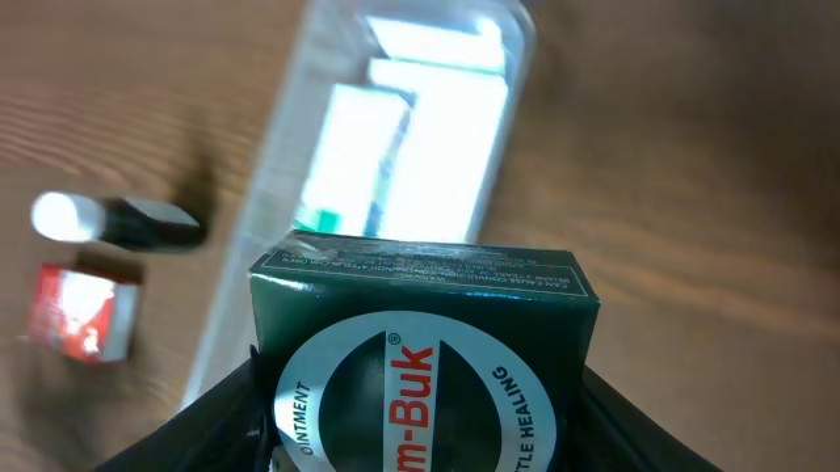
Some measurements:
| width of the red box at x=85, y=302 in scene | 82 mm. |
